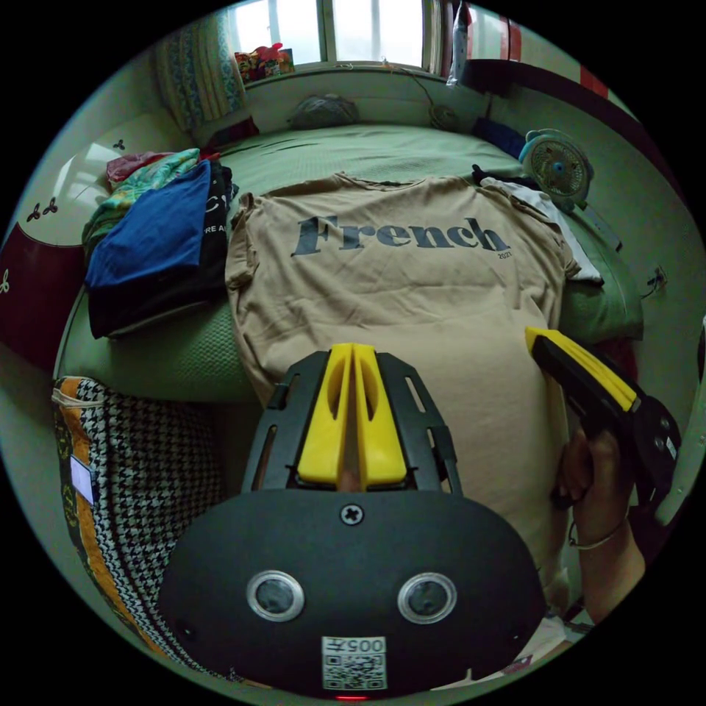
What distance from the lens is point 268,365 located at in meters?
0.223

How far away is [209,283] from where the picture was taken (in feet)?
0.789

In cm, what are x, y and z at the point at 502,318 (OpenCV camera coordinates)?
(18.7, -4.9, 22.3)

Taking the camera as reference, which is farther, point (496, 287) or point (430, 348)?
point (496, 287)

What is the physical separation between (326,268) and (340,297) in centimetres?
5.4

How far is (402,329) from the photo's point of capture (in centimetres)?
22.9

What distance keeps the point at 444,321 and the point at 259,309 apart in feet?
0.768

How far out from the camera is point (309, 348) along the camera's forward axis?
22.3 cm

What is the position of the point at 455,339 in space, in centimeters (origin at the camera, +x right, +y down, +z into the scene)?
(11.1, -2.0, 21.5)

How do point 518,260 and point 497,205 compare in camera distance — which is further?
point 497,205

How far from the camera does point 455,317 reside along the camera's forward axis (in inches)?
9.00

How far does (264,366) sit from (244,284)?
13.5 cm

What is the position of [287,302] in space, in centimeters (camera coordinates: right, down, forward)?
(-8.9, -7.1, 25.2)

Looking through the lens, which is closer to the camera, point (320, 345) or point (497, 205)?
point (320, 345)

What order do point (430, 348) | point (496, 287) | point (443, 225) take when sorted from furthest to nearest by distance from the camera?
1. point (443, 225)
2. point (496, 287)
3. point (430, 348)

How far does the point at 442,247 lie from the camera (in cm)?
27.3

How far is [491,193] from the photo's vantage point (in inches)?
12.25

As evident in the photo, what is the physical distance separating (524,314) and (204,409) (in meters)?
0.790

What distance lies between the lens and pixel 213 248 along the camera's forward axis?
0.802 ft

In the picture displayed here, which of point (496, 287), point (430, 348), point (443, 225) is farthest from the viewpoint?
point (443, 225)

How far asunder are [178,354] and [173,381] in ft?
0.157

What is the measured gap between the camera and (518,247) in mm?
270
